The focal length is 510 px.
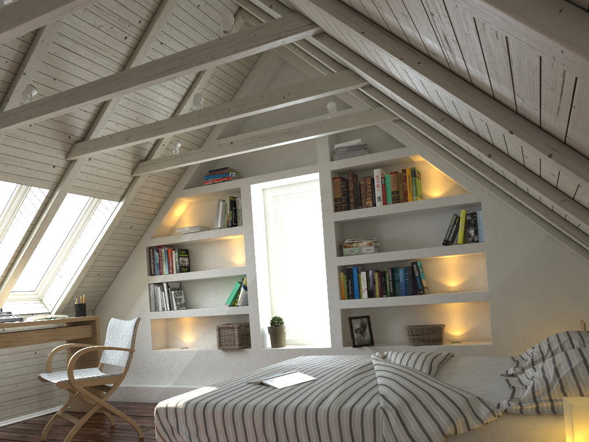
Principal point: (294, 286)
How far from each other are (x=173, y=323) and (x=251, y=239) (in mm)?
1225

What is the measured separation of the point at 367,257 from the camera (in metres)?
3.66

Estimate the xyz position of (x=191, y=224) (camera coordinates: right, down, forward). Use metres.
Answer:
(-0.94, -0.57, 4.59)

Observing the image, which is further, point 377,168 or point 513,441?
point 377,168

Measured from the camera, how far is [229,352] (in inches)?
165

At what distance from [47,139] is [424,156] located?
8.09ft

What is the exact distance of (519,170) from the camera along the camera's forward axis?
66.0 inches

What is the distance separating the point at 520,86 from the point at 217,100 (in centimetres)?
344

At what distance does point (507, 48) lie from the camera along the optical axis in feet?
2.67

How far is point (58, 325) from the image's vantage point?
4494 mm

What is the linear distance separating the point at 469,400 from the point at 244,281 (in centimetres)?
271

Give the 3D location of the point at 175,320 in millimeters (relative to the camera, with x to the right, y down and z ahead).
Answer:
(-1106, 310, 4689)

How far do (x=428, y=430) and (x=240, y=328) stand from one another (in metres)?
2.75

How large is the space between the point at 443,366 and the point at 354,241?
1.36 meters

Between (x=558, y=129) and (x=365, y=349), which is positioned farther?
(x=365, y=349)

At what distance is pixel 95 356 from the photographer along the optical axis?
420cm

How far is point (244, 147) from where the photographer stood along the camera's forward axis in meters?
3.48

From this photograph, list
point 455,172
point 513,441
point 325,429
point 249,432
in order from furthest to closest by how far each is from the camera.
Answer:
point 455,172 → point 249,432 → point 325,429 → point 513,441

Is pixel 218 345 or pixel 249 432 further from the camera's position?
pixel 218 345

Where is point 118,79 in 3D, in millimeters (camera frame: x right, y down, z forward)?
(-828, -975, 2377)

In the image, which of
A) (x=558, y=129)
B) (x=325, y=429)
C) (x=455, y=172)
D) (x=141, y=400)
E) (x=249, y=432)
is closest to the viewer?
(x=558, y=129)

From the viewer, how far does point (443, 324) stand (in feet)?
11.7

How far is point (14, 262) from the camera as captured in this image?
12.2 feet
